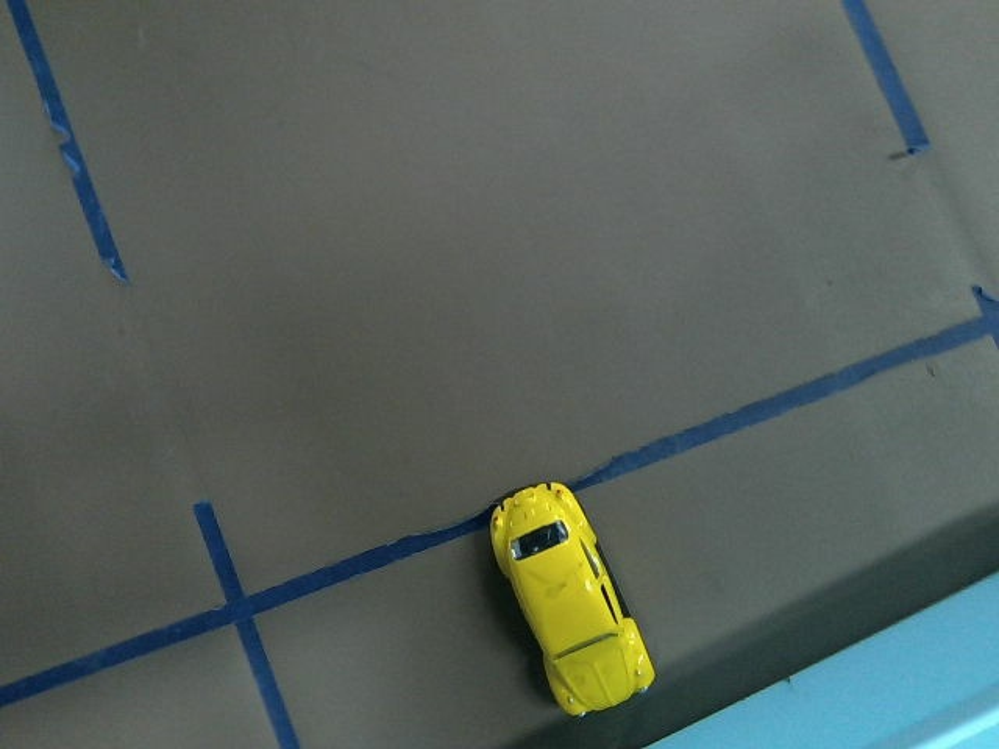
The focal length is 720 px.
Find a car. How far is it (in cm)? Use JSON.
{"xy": [598, 663], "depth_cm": 32.0}
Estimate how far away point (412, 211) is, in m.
0.36
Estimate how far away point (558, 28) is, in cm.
36.0
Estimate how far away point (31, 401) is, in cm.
37.9
